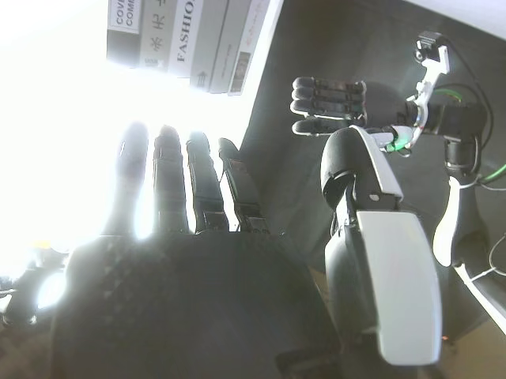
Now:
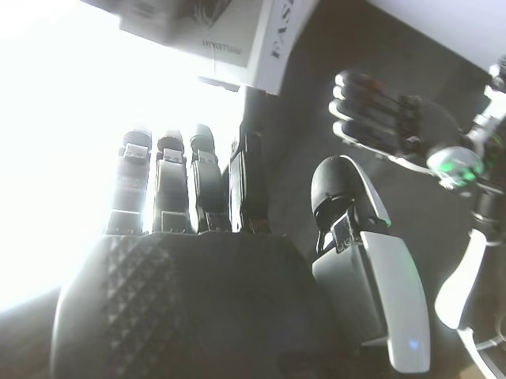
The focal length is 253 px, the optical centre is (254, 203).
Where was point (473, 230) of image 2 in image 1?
[450, 178]
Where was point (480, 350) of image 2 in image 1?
[474, 281]
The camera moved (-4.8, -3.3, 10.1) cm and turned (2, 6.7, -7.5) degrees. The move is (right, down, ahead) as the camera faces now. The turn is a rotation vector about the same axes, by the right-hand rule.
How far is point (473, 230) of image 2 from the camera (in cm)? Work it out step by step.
Same point in image 1: (450, 178)
Lens distortion: too large to triangulate
Depth ≈ 39.7 cm
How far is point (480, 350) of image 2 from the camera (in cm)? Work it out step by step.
Same point in image 1: (474, 281)
Lens distortion: too large to triangulate
Depth ≈ 42.5 cm
